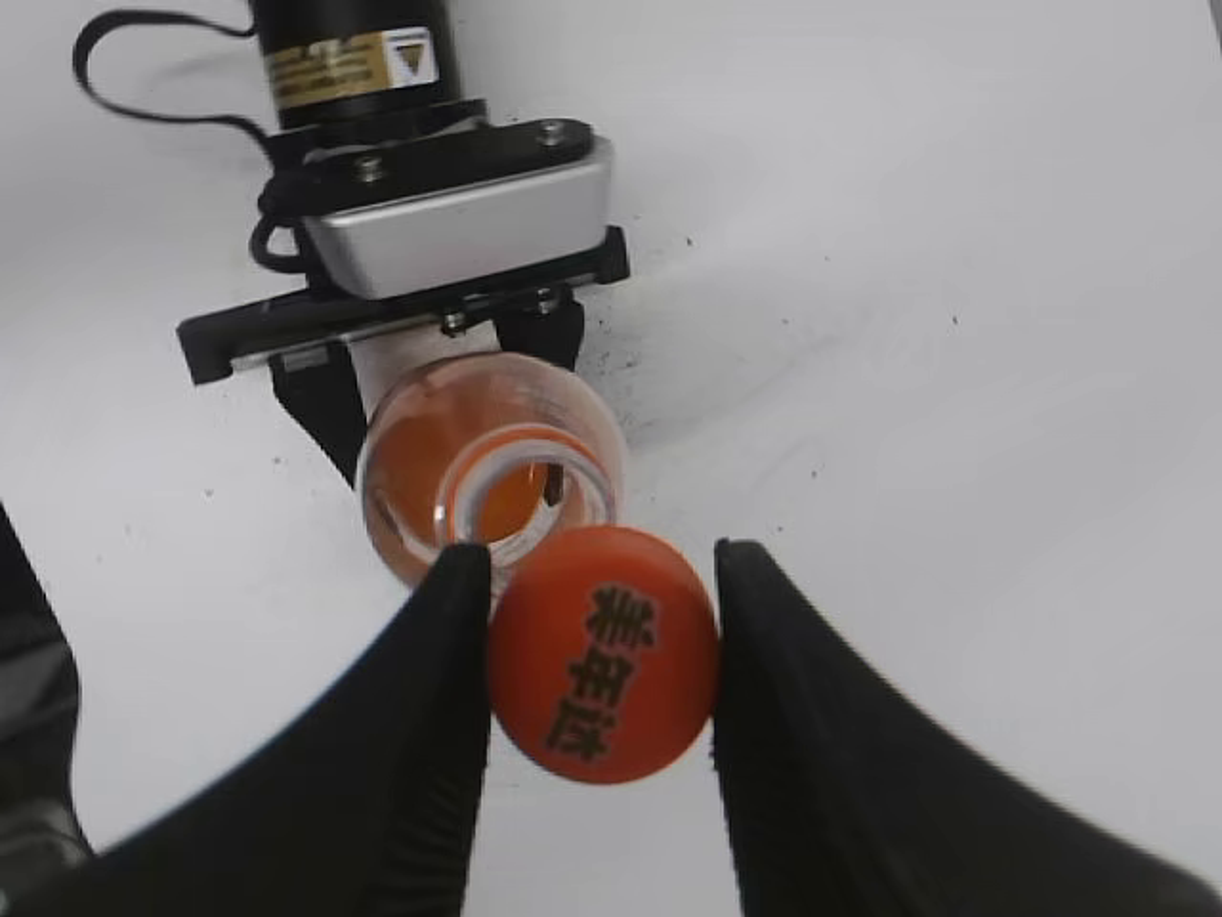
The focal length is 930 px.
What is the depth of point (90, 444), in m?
0.352
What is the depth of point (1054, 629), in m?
0.436
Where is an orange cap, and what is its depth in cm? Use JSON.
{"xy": [604, 654], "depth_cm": 10.9}
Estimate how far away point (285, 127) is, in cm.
27.2
